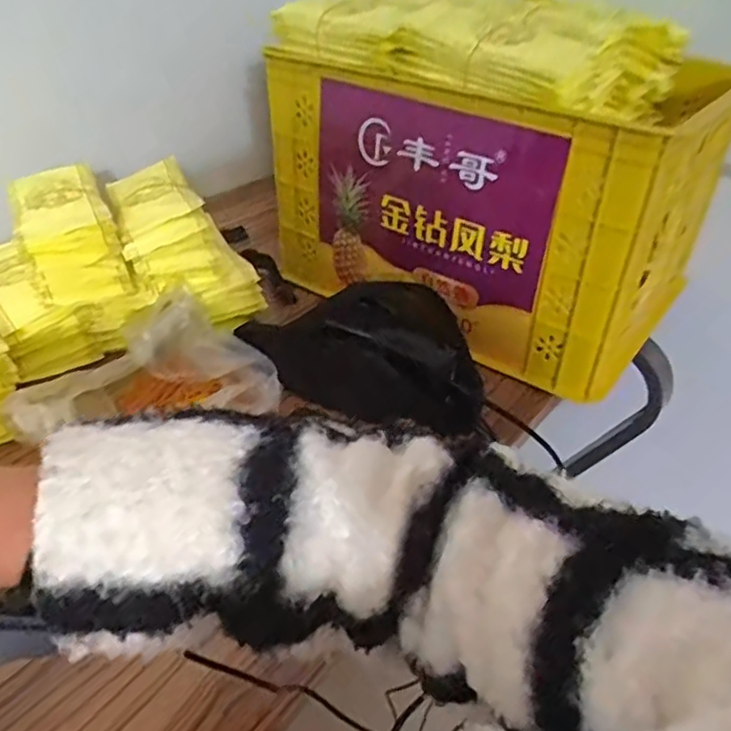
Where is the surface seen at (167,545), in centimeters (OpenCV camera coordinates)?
(-8.3, 7.5, 27.0)

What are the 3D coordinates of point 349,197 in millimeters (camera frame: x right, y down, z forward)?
(-18, -191, 711)

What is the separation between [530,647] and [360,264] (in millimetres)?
561

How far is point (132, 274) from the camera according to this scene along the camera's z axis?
2.126ft

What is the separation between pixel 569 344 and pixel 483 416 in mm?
128

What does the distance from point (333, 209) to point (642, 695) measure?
0.620 metres

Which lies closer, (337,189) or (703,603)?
(703,603)

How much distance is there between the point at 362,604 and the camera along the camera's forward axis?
0.925 feet

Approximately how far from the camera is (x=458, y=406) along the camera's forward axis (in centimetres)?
59.5

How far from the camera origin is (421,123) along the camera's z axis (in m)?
0.611

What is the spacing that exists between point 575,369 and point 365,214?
28.5 centimetres

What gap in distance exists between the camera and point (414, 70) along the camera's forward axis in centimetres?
59.4

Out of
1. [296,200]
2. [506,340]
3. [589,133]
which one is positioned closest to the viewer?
[589,133]

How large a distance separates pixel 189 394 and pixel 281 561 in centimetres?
35.5

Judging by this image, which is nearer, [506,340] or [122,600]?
[122,600]

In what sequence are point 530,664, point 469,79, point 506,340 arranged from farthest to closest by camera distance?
point 506,340 → point 469,79 → point 530,664

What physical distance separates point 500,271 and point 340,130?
23.7 cm

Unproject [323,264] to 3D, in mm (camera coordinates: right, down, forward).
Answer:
(-52, -128, 794)

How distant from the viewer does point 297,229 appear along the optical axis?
80.1cm

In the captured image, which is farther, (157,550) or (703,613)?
(157,550)

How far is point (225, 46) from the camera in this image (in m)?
1.078

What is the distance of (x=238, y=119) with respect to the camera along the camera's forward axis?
113.1 centimetres

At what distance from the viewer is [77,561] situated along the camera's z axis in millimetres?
261
